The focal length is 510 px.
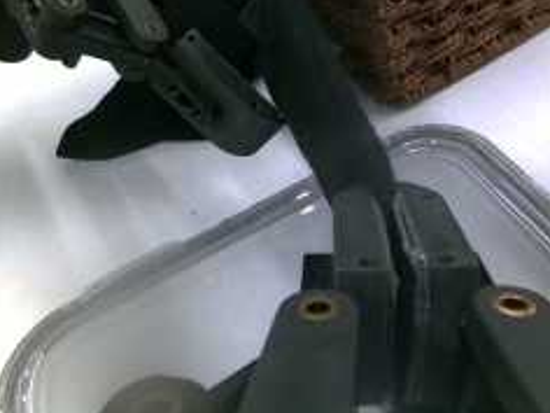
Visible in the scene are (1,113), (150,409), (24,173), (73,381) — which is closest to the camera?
(150,409)

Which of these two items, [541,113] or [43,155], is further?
[43,155]

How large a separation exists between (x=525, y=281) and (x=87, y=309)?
6.28 inches

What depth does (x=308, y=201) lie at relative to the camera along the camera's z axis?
0.672ft

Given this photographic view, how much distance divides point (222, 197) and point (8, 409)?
0.350 ft

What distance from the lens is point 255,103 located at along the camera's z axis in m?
0.159

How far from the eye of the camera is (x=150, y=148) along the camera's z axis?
0.841 feet

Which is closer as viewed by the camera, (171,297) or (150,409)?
(150,409)

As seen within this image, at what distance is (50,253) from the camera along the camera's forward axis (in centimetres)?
23.2

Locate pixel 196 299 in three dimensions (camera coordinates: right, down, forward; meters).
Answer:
(-0.028, 0.034, 0.193)

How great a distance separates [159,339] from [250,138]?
80 mm

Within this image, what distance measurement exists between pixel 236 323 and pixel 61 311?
0.071 m

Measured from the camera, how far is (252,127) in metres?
0.160

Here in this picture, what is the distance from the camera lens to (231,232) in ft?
0.678

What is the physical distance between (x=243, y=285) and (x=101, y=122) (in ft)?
0.417

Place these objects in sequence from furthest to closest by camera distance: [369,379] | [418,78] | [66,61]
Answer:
[418,78], [66,61], [369,379]

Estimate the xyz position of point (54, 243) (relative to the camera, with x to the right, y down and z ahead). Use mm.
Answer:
(-95, 16, 235)

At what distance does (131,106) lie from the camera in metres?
0.265

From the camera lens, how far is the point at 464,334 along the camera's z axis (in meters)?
0.071

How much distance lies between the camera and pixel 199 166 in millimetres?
238

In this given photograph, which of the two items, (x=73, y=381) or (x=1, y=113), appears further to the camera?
(x=1, y=113)

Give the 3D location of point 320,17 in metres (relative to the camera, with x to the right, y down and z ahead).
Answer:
(0.022, -0.090, 0.238)
